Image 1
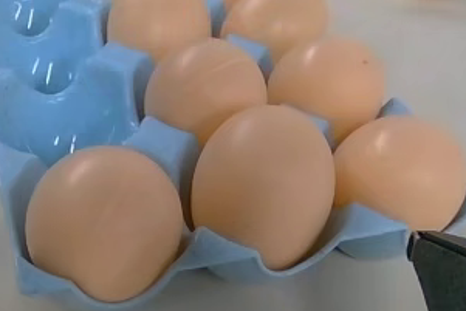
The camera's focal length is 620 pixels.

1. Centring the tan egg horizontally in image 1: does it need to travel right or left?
Right.
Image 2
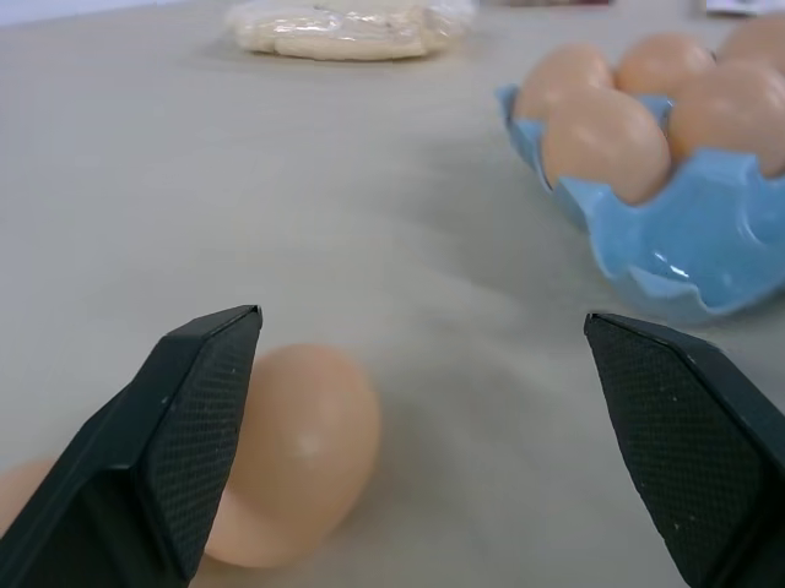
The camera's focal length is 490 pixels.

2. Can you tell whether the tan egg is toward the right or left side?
Right.
